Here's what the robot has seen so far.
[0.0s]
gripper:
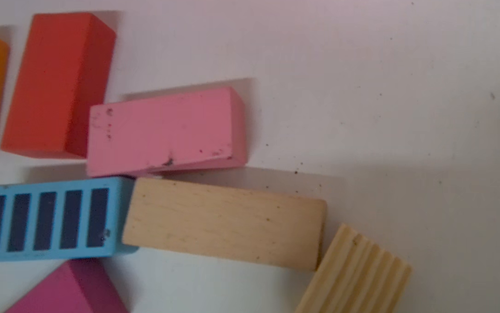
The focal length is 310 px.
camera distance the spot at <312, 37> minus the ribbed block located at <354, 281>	4.5 centimeters.
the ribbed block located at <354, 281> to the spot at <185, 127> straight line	9.0 centimeters.
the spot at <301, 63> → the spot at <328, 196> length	6.1 centimeters.
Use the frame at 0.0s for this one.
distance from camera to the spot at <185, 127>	14.2 centimeters.
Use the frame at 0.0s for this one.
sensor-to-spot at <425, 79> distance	12.7 centimeters.
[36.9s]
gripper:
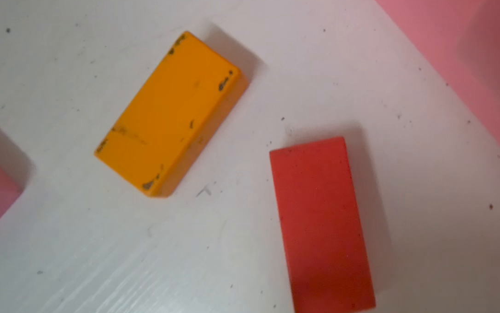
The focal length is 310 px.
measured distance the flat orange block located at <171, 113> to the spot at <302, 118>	5.2 centimeters.
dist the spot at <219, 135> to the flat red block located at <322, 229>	6.0 centimeters.
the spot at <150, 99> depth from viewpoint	13.7 centimeters.
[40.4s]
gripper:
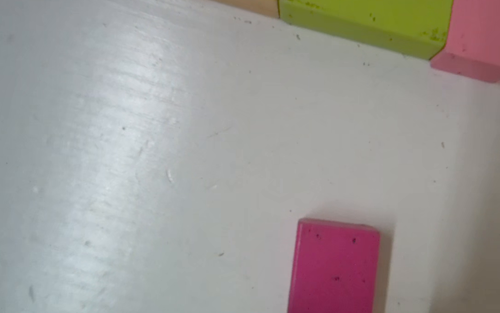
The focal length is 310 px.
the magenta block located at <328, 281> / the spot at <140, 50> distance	10.3 centimeters.
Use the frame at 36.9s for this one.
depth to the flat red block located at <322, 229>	11.1 centimeters.
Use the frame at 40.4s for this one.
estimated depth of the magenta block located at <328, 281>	10.1 centimeters.
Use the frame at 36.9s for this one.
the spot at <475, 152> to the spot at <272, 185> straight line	8.9 centimeters.
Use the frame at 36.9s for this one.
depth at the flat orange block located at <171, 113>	13.4 centimeters.
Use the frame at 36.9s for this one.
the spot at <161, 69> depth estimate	13.8 centimeters.
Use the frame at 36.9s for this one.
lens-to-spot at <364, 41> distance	13.3 centimeters.
